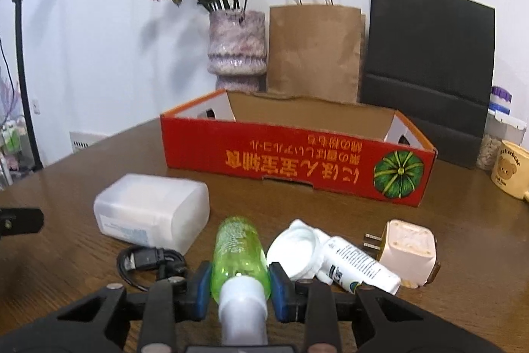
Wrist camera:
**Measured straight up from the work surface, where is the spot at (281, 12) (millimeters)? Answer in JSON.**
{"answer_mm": 244}

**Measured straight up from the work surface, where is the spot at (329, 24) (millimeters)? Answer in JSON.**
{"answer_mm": 220}

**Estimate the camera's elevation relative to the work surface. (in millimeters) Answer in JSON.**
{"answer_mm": 152}

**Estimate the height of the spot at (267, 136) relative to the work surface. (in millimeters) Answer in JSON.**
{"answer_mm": 58}

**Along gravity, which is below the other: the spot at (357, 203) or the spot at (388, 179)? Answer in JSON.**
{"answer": "spot at (357, 203)"}

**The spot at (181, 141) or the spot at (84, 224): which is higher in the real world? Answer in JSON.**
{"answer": "spot at (181, 141)"}

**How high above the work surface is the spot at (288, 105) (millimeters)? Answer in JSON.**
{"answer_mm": 50}

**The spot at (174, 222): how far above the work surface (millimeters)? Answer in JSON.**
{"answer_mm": 38}

